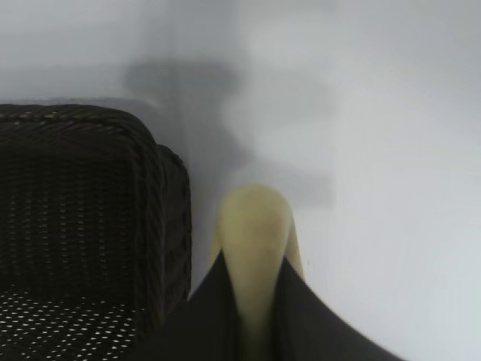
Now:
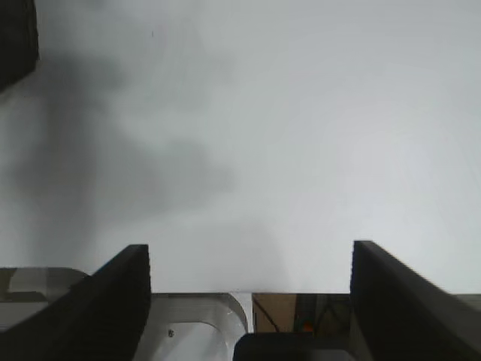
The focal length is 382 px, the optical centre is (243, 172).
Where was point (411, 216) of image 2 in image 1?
out of view
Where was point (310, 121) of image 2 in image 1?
out of view
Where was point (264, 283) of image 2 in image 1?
out of view
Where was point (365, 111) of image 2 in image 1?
out of view
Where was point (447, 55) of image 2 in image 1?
out of view
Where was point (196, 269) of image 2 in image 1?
out of view
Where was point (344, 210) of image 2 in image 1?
out of view
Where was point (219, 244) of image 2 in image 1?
out of view
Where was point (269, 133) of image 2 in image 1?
out of view
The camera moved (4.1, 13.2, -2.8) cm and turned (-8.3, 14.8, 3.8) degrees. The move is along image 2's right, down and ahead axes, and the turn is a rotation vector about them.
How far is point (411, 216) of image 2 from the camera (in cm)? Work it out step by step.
Same point in image 1: out of view, so can't triangulate
Depth ~ 43.6 cm
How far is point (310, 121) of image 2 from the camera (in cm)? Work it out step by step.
Same point in image 1: out of view, so can't triangulate
Depth ~ 38.4 cm
